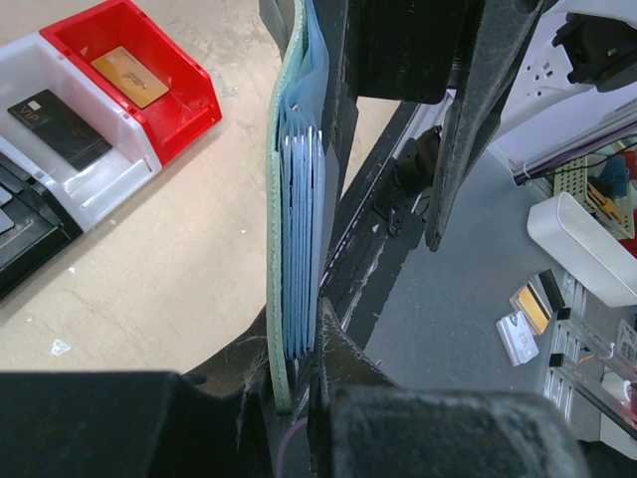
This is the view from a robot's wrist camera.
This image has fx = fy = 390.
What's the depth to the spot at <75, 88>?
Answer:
About 17.3 in from the camera.
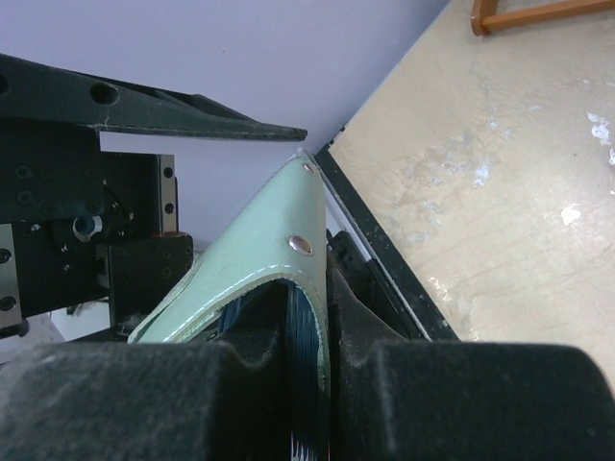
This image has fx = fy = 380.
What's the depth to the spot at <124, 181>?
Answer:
About 7.6 in from the camera.
